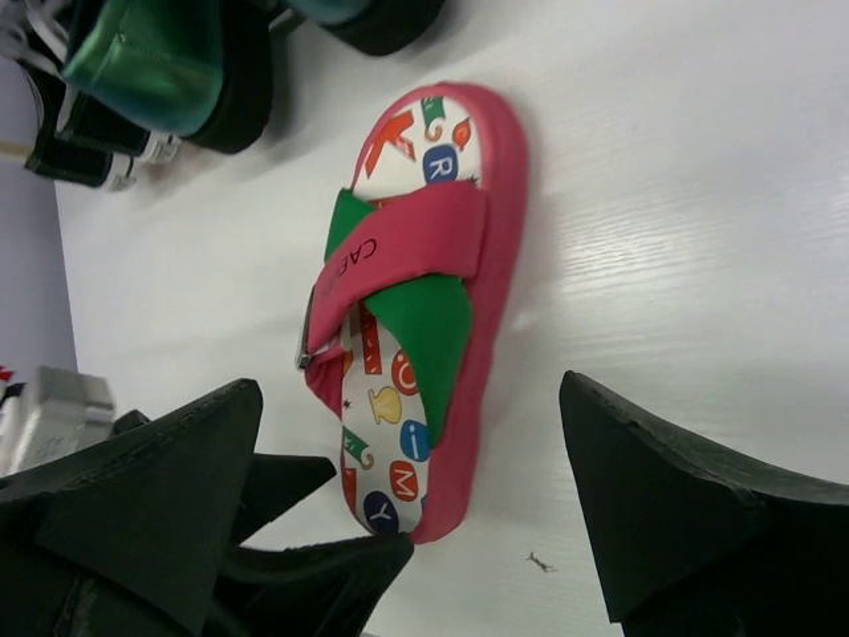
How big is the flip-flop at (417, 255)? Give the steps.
Physical span ≈ 24.6 cm
Edge pixels: (364, 526), (451, 84)
Apparent span = √((451 − 364)² + (526 − 84)²) = 450 px
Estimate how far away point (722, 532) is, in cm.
6.8
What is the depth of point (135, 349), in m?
0.530
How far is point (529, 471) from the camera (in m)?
0.282
